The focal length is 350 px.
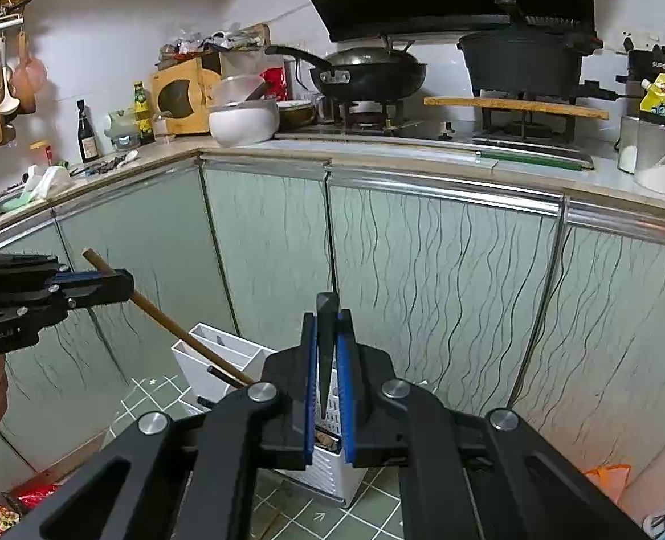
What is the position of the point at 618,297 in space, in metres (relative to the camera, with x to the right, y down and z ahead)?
(0.449, 0.054, 0.414)

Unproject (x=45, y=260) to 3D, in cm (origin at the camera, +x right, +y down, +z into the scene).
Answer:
(-20.0, -0.1, 18.5)

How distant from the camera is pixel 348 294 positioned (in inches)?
31.31

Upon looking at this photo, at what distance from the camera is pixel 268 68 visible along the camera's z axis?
3.738 feet

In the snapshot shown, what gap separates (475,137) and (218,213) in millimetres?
718

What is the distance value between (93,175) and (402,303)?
854mm

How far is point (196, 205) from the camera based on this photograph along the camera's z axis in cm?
96.3

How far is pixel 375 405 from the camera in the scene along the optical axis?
8.0 centimetres

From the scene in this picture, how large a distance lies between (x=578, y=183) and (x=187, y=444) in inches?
21.45

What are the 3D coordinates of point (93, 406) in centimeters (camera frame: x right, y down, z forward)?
(-69.3, 42.0, 79.6)

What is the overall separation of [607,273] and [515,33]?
0.488 metres

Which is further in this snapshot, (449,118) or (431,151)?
(449,118)

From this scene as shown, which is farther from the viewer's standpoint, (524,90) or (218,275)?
(218,275)

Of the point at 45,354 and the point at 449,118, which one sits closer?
the point at 45,354

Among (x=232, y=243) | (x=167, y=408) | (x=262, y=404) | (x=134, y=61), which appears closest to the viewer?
(x=262, y=404)

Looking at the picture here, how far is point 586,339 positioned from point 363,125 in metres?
0.713

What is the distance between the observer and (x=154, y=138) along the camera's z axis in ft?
3.934

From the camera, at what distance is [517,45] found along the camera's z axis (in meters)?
0.519

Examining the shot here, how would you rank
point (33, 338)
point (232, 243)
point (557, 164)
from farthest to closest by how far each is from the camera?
point (232, 243) > point (557, 164) > point (33, 338)

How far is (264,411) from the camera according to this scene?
0.252 feet

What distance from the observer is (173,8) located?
44.21 inches

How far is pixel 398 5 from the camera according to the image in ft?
2.746

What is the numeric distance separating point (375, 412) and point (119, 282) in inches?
6.83
